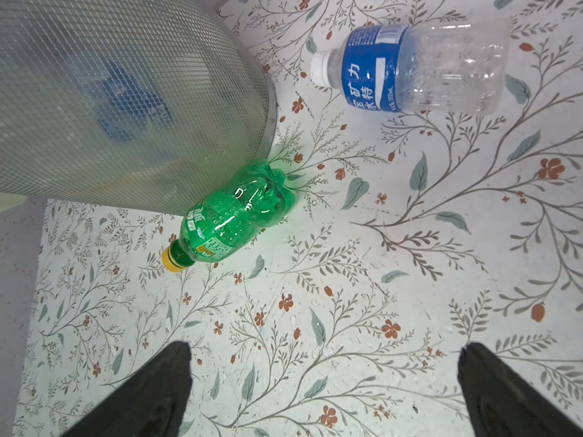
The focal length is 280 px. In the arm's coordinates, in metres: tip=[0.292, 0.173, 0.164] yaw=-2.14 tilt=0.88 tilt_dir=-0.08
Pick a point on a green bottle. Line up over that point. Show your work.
Green bottle: pixel (232, 214)
Spot straight below the gripper: (423, 320)
Gap right in the picture ~ -0.153 m
Gap up in the picture ~ 0.084 m
Picture right, in the arm's axes = (cos(yaw), sin(yaw)) = (cos(-2.14), sin(-2.14)) = (-0.539, -0.842)
Picture up, in the arm's axes = (-sin(yaw), cos(yaw)) = (0.842, -0.539)
Move = gap right * picture right + gap up * picture up = -0.153 * (-0.539, -0.842) + 0.084 * (0.842, -0.539) = (0.153, 0.084) m
Goal = tip + move = (0.292, 0.173) + (0.153, 0.084) = (0.445, 0.257) m
Length of the move = sqrt(0.153**2 + 0.084**2) = 0.175 m
Lined up to begin with (within 0.02 m)? 0.175 >= 0.02, so no
